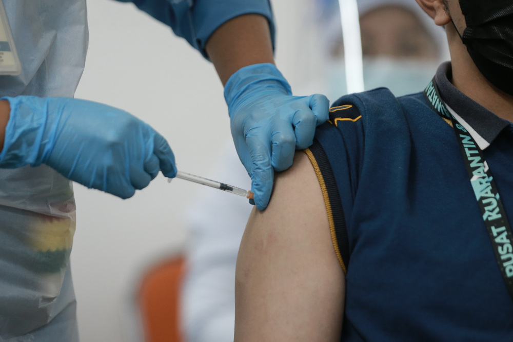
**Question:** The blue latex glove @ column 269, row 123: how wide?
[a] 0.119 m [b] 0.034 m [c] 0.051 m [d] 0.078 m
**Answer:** a

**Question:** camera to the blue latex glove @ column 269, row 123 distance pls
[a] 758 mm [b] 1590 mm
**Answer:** a

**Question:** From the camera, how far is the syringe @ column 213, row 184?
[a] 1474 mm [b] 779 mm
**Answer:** b

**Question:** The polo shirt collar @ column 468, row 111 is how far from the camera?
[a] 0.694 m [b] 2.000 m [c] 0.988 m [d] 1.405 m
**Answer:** a

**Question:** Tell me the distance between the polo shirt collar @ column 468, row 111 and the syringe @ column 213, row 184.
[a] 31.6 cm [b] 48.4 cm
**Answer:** a

